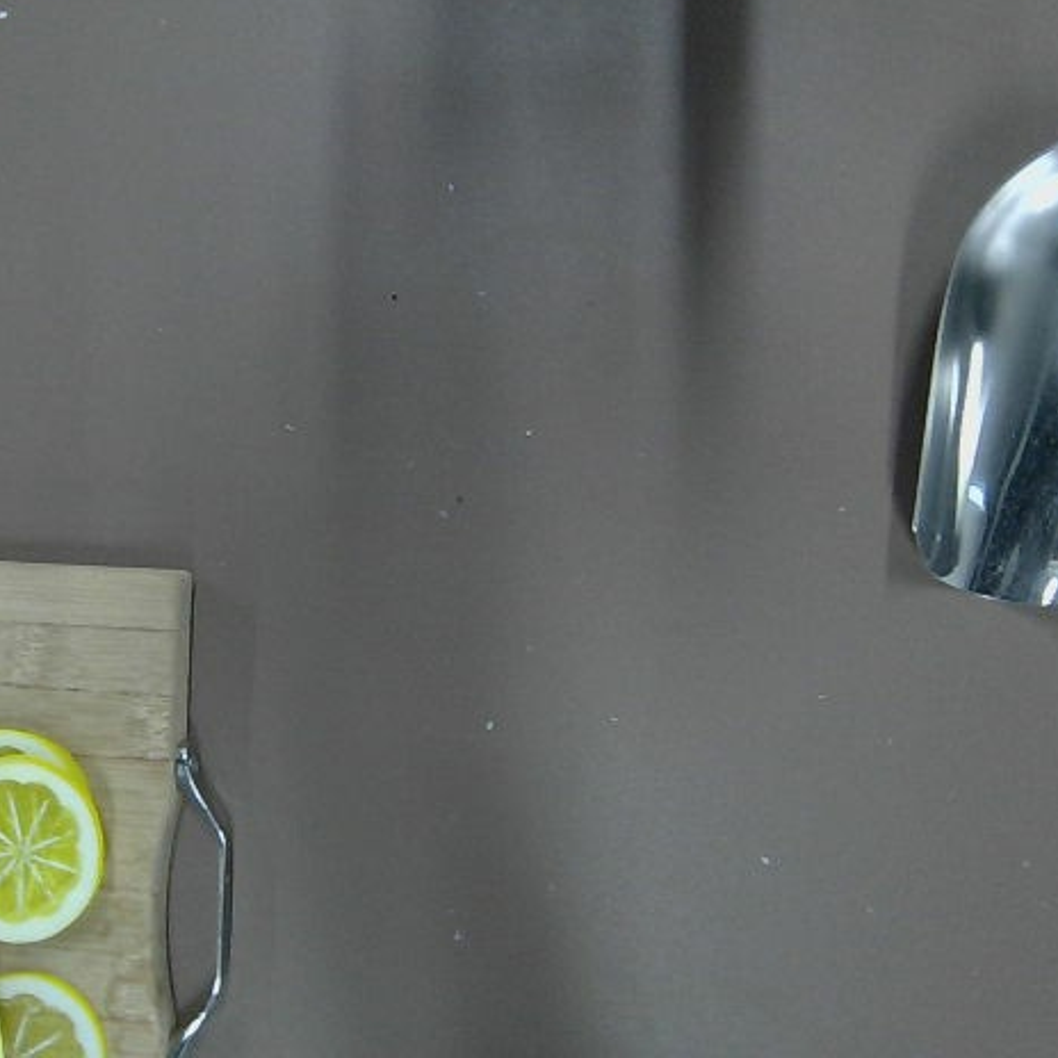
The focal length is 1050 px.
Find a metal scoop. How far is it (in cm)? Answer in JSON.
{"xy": [1040, 482], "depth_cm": 33.3}
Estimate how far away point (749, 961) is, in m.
0.359
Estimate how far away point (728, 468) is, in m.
0.364
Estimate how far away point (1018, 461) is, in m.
0.334
